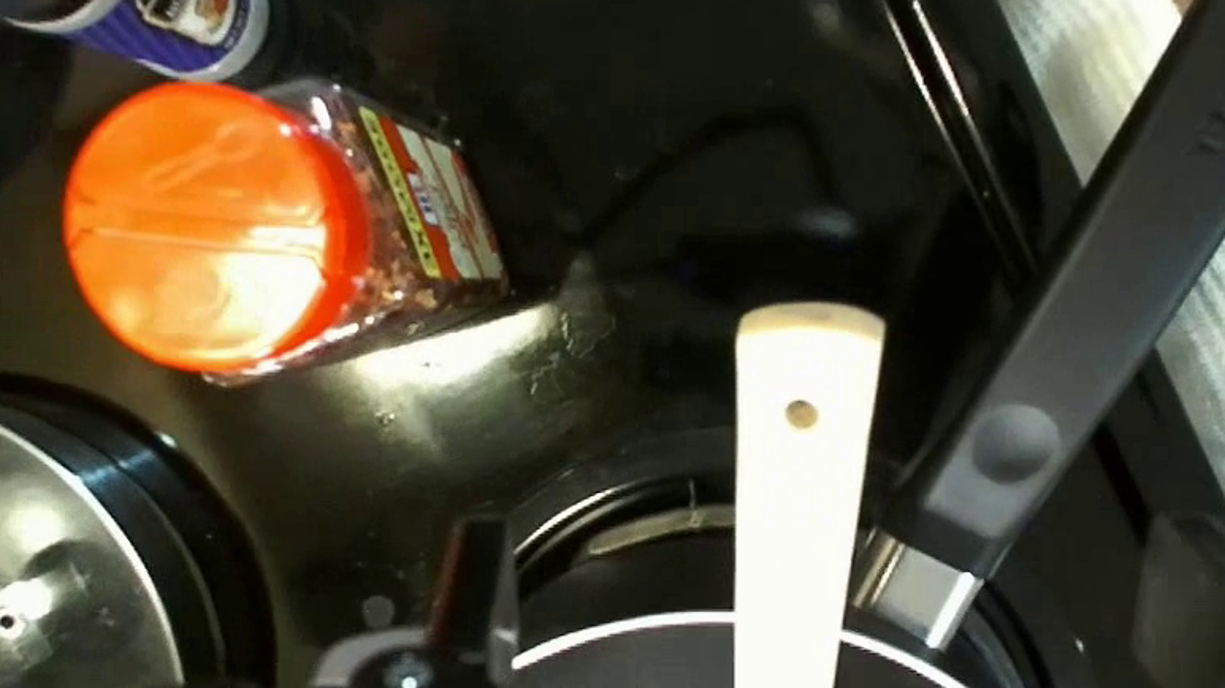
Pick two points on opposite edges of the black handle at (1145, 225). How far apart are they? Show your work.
Real size ~ 3.0 cm
Opposite edges: (1086, 189), (1207, 262)
Size in the image = sqrt((1207 - 1086)**2 + (262 - 189)**2) = 141 px
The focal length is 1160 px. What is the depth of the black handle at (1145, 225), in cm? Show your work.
Depth = focal length * real size / size in the image = 1160 * 3.0 / 141 = 24.7 cm
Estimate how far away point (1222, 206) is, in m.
0.247
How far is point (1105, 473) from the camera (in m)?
0.362
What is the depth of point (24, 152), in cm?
39.1
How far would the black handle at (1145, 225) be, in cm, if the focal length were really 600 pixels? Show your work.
Depth = focal length * real size / size in the image = 600 * 3.0 / 141 = 12.8 cm
